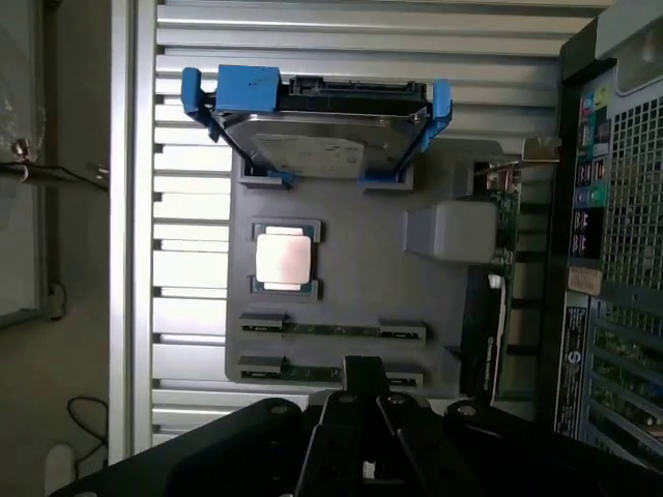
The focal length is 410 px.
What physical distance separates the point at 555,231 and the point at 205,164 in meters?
0.286

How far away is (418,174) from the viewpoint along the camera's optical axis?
326mm

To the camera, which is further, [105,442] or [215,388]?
[105,442]

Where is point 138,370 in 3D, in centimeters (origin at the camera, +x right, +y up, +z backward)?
(-16.6, -10.1, -34.9)

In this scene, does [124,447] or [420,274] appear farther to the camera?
[124,447]

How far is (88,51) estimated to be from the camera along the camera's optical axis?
121.3cm

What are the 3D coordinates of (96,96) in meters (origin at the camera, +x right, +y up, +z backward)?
(-0.703, 0.471, -1.213)

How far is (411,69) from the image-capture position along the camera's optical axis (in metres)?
0.332

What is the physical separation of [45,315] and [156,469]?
135.8 cm

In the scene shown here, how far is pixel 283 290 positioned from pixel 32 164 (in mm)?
438

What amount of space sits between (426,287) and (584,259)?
11.6 centimetres

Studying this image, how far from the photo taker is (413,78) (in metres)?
0.332

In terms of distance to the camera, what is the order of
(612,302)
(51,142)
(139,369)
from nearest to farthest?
(612,302) → (139,369) → (51,142)

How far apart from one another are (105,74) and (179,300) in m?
1.179

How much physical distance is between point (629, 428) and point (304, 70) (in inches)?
13.85

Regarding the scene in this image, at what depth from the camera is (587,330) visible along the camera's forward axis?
0.313m

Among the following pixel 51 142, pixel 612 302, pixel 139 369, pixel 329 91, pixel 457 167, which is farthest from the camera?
pixel 51 142

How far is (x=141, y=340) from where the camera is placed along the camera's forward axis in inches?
13.69

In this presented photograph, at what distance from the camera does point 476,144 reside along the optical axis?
0.325m

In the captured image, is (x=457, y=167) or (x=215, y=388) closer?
(x=457, y=167)

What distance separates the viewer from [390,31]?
33.1 centimetres

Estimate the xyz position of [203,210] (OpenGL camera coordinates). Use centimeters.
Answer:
(-10.6, 3.6, -34.1)

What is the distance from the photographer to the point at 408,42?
33.1 centimetres
